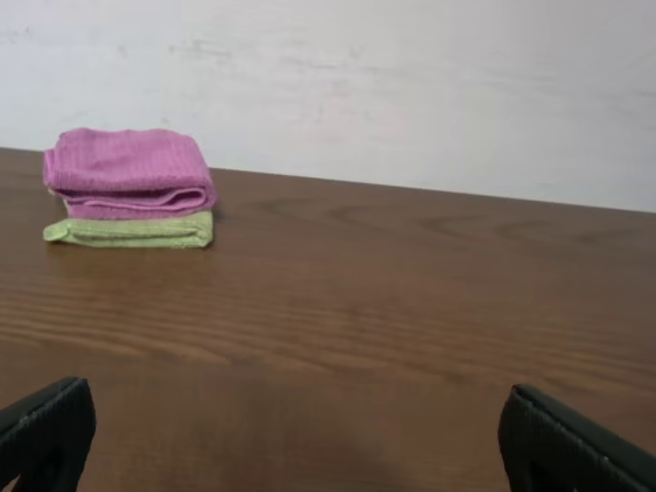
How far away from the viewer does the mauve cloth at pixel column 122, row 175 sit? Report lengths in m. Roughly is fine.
0.42m
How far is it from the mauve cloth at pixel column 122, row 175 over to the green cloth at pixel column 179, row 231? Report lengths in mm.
75mm
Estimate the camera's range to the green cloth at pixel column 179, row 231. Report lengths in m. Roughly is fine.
0.43m
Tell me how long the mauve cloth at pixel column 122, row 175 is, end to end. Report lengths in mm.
146mm
